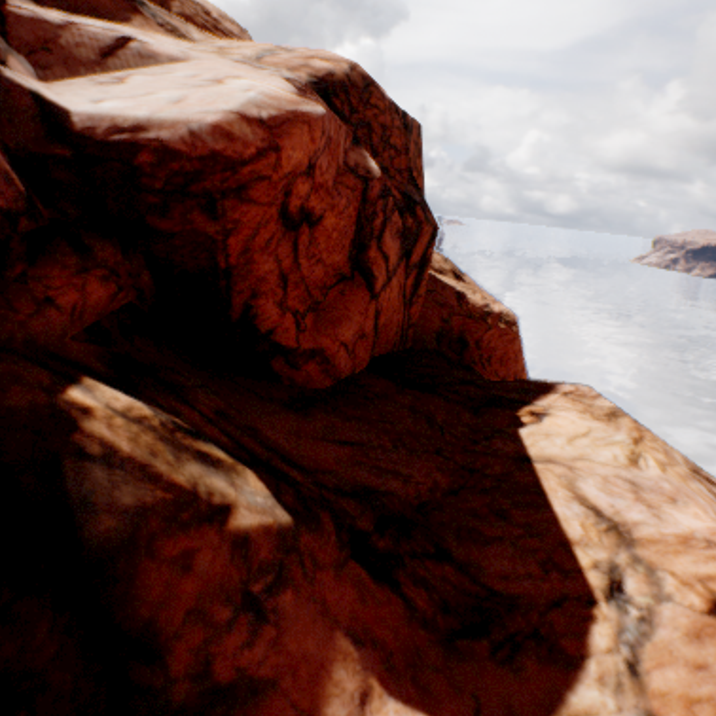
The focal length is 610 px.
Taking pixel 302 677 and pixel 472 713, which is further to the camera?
pixel 472 713

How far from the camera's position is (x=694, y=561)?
31.7ft

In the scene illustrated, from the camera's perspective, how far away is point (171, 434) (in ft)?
24.9

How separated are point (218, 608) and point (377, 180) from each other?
34.7 feet

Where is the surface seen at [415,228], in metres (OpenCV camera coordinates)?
(1.53, -3.56, 16.29)

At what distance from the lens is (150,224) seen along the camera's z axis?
9.86 m

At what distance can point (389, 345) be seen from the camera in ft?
56.3

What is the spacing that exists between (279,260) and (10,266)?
503 centimetres

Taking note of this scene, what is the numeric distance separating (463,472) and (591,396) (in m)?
4.94

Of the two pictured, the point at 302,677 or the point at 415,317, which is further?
the point at 415,317

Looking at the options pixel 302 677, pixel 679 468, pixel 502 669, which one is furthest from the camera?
pixel 679 468

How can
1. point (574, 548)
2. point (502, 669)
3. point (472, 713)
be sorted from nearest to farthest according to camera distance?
1. point (472, 713)
2. point (502, 669)
3. point (574, 548)

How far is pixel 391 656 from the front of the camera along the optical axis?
7687 mm

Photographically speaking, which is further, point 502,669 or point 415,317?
point 415,317

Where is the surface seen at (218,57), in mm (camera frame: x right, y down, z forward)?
(-3487, -7526, 14420)

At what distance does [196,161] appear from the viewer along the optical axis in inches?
363

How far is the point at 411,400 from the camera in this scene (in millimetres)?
13258

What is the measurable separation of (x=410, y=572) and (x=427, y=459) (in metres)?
2.77

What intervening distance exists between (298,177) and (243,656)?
771 cm

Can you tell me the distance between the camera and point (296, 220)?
11579 mm

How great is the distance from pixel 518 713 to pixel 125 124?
9.97 m

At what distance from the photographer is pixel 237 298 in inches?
431

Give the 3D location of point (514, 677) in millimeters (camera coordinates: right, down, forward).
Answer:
(1913, 3926, 7997)
